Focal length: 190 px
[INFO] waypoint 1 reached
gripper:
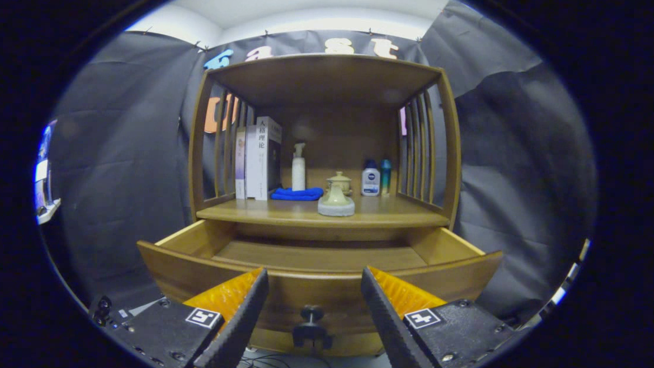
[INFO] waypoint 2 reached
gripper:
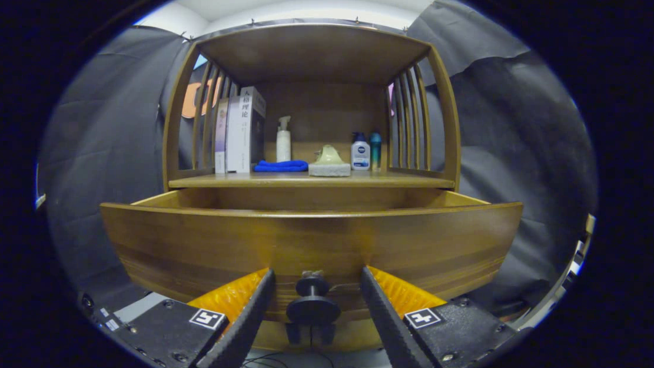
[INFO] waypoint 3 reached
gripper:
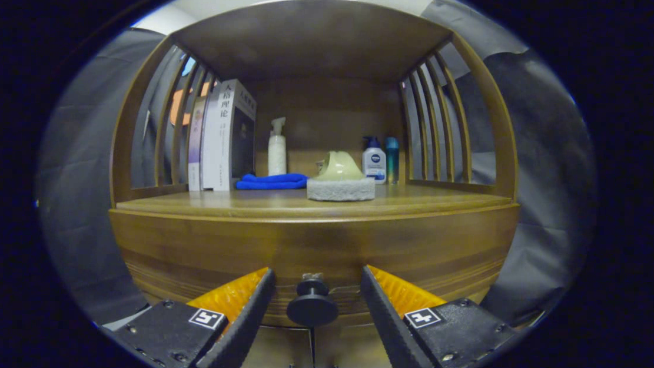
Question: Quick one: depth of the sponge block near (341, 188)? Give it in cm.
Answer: ~17.1 cm

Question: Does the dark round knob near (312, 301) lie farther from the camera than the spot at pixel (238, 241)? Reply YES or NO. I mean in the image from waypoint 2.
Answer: NO

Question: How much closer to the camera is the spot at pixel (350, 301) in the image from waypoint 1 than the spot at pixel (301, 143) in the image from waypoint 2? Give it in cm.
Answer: 46.8 cm

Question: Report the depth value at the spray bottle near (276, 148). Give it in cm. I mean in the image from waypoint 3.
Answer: ~43.5 cm

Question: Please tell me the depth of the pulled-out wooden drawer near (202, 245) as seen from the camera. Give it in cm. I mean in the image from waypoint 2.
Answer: ~12.6 cm

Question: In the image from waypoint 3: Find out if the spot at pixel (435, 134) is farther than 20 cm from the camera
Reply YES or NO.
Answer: YES

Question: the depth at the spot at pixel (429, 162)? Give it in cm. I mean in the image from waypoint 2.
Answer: ~38.4 cm

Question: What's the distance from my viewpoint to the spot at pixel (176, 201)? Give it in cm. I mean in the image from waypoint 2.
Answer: ~24.1 cm

